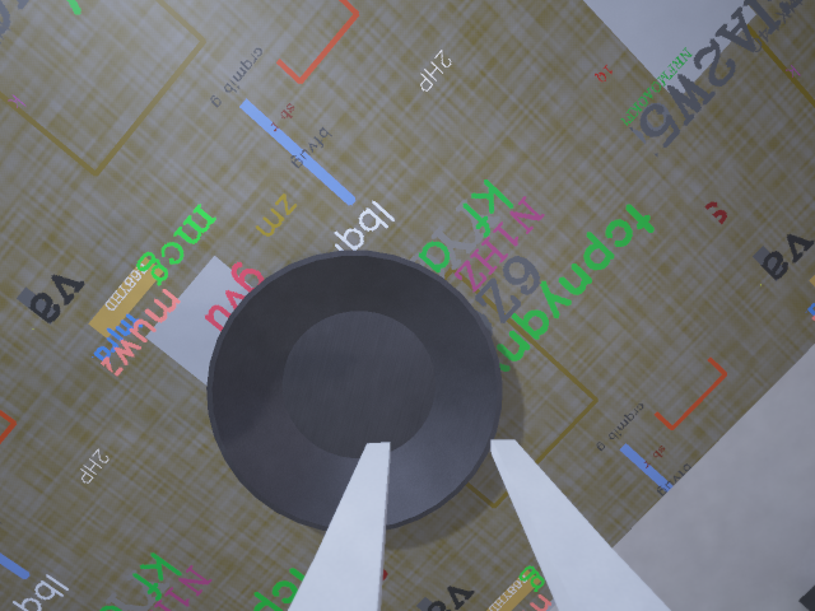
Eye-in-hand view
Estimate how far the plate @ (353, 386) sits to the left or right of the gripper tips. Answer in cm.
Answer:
left 4.2 cm
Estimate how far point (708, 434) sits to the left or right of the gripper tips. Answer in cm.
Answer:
right 18.8 cm
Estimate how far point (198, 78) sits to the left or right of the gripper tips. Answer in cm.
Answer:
left 12.5 cm
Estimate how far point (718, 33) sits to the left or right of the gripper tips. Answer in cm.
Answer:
right 17.1 cm
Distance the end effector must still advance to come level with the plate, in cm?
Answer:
around 12.6 cm
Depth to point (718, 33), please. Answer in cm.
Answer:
around 24.3 cm
